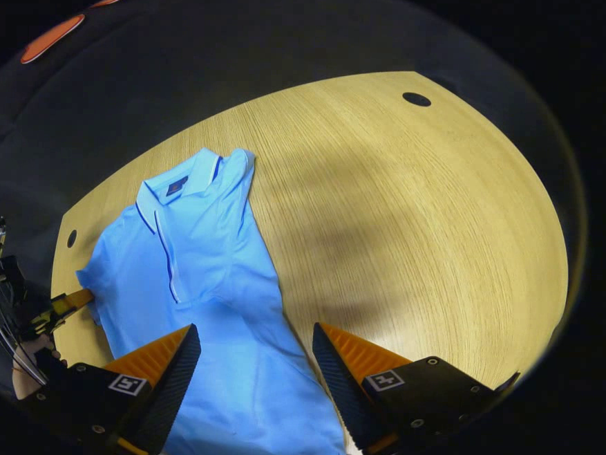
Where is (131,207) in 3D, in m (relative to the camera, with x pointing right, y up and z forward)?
(-0.290, 0.044, 0.295)

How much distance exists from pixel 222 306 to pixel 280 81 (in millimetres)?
449

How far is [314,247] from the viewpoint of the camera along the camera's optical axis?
225mm

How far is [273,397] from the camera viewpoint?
15.3 centimetres

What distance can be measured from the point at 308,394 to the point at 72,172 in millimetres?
634

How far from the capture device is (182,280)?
0.719 ft

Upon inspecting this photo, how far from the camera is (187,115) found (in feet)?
1.14

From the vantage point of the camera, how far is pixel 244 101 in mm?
373

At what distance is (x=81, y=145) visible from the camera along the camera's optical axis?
24.3 centimetres

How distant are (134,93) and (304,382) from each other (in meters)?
0.53

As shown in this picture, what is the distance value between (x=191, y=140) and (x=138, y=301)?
337 mm

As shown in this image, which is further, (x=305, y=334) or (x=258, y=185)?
(x=258, y=185)

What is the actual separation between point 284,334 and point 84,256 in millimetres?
450

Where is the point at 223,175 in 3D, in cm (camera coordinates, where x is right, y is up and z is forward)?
(-9.7, 7.4, 25.6)

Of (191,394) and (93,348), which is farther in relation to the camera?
(93,348)

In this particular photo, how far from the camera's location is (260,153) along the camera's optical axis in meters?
0.30

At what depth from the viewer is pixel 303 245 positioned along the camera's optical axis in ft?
0.75

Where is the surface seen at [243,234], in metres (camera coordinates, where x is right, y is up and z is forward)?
(-0.066, -0.008, 0.239)

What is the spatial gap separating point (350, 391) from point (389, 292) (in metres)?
0.14

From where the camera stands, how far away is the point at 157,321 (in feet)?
0.67
